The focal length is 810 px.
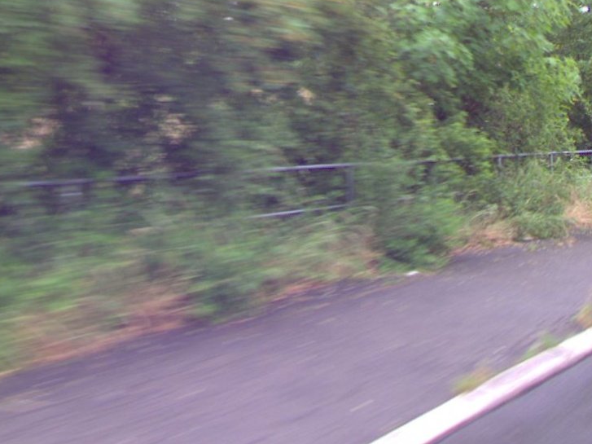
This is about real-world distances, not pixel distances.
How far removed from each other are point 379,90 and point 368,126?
1.29 meters

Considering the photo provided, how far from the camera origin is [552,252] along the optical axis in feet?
32.6

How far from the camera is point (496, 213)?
1131 cm

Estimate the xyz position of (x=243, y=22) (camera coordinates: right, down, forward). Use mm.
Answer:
(-348, -1293, 5393)

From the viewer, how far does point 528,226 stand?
1127 cm

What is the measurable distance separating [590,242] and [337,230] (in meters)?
4.04

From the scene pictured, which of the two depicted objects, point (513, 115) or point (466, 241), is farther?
point (513, 115)

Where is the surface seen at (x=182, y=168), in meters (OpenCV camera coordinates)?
(-1.05, -0.47, 7.48)

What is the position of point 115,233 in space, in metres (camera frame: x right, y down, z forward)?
(-1.35, 0.09, 5.98)

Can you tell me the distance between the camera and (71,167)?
20.3 feet

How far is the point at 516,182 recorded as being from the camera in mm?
11560

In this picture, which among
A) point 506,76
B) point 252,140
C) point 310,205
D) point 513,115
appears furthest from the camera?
point 513,115

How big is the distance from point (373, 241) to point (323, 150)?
1.29 meters

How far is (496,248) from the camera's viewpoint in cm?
1010

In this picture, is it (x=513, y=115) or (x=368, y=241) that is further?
(x=513, y=115)

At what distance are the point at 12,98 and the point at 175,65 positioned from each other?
8.61ft

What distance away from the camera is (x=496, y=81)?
11509 millimetres

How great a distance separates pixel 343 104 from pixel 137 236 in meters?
3.80

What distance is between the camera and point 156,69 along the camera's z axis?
694cm

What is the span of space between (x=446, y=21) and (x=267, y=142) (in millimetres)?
4240

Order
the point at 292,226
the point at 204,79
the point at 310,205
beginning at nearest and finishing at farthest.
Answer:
the point at 204,79
the point at 292,226
the point at 310,205

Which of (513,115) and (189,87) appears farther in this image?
(513,115)

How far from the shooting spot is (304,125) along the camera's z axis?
8.82 m
